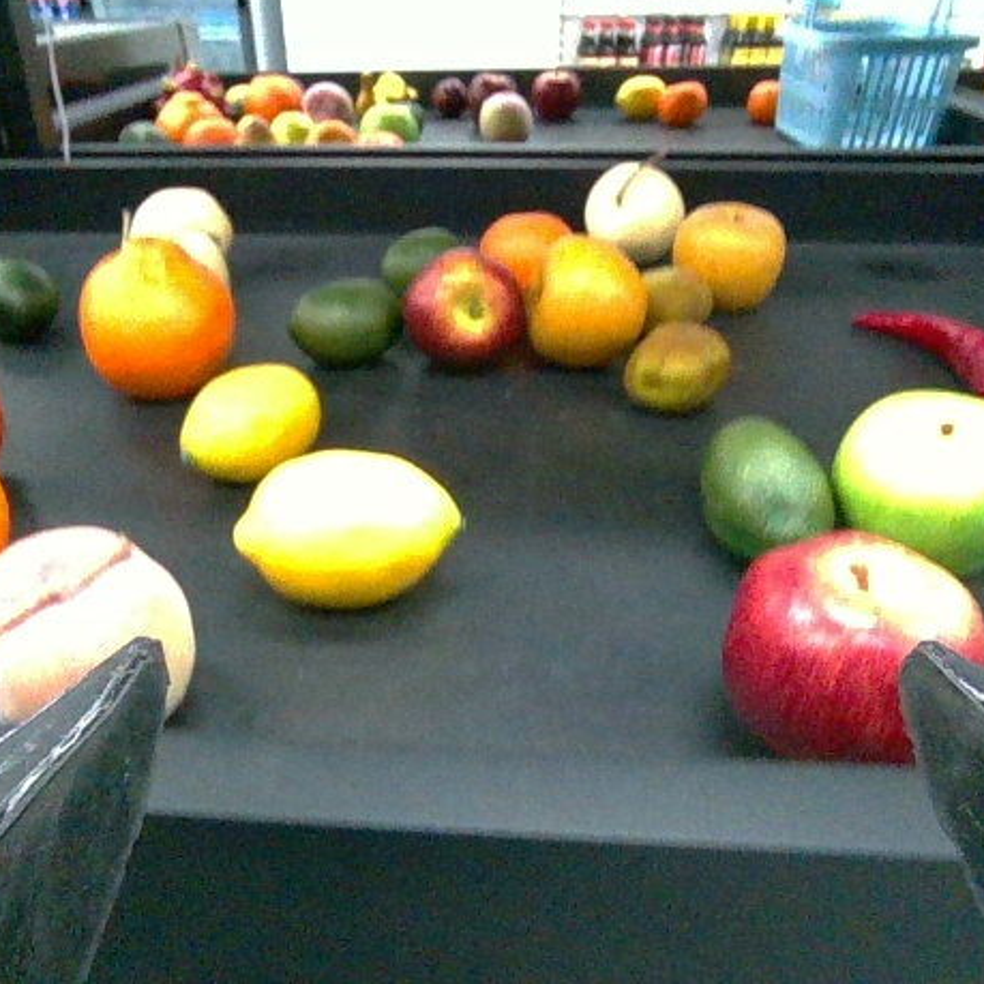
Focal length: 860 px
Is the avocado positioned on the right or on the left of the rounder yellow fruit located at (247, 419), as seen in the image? right
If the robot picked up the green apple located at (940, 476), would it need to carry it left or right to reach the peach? left
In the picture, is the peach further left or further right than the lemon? left
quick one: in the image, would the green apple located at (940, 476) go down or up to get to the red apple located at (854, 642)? down
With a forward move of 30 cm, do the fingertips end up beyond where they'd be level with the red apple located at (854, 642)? yes
